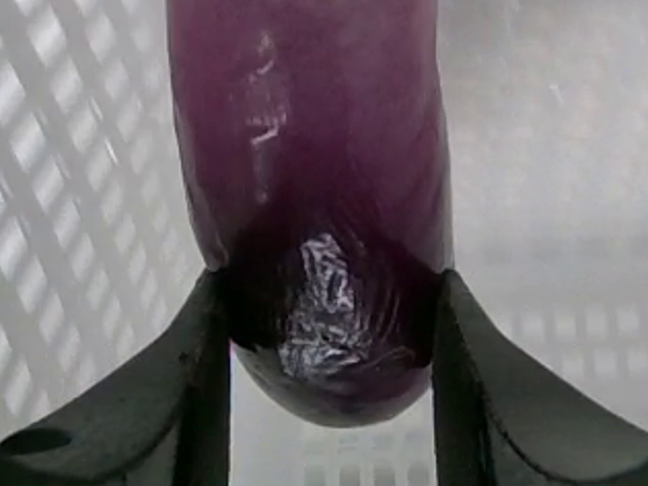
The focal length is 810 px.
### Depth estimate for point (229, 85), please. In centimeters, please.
~11.4 cm

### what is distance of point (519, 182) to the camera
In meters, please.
~0.229 m

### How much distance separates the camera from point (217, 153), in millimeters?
~121 mm

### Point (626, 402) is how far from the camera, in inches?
~9.9 in

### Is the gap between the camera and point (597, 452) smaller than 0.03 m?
nope

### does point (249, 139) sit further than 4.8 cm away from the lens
yep

